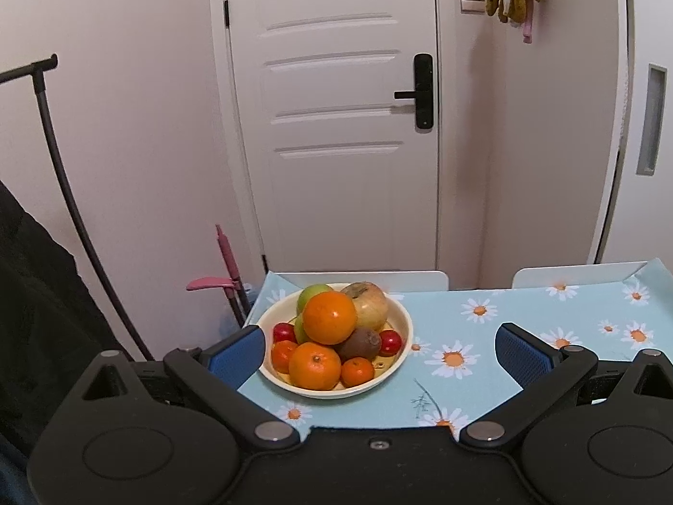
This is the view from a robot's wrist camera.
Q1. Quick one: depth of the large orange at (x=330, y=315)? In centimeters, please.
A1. Approx. 37.2 centimeters.

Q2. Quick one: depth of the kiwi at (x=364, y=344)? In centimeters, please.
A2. Approx. 38.8 centimeters.

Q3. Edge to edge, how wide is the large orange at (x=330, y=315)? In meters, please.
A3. Approx. 0.058 meters.

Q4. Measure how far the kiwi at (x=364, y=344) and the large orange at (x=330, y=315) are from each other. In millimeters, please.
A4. Approx. 53 millimeters.

